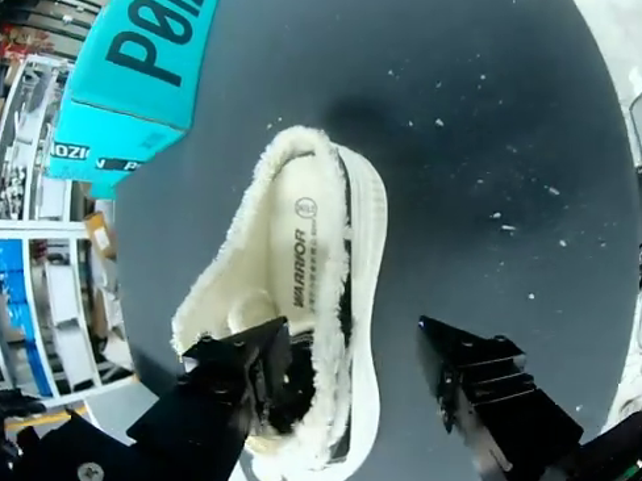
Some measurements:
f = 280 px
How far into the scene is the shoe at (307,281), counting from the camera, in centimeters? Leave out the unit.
16.2
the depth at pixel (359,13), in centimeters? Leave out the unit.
17.0
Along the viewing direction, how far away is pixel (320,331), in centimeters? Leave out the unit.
10.3
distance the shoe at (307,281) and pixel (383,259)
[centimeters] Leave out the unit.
5.0
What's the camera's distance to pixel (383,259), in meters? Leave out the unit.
0.172
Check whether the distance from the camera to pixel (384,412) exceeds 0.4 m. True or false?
false
